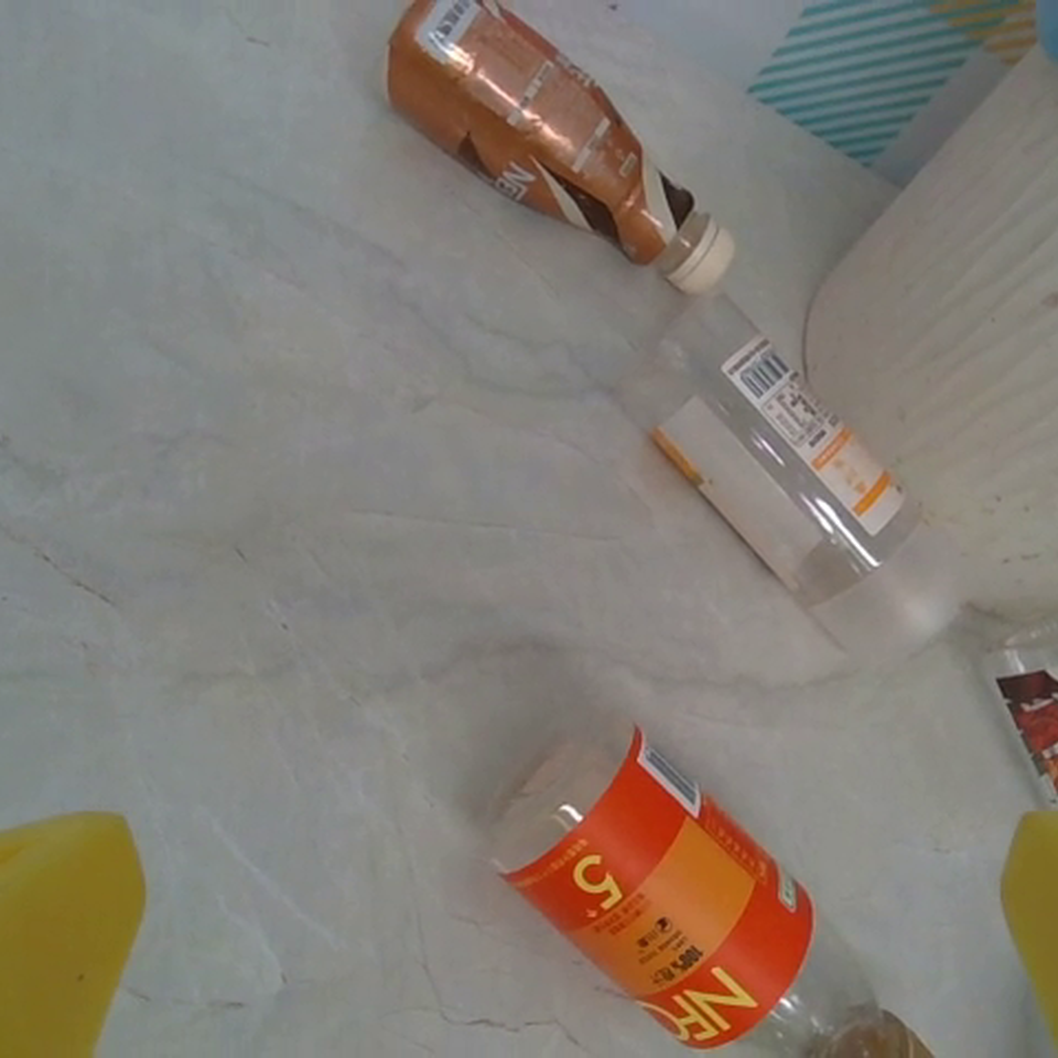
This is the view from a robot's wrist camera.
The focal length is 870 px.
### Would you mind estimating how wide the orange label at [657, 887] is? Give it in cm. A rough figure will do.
7 cm

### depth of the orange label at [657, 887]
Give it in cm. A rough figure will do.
23 cm

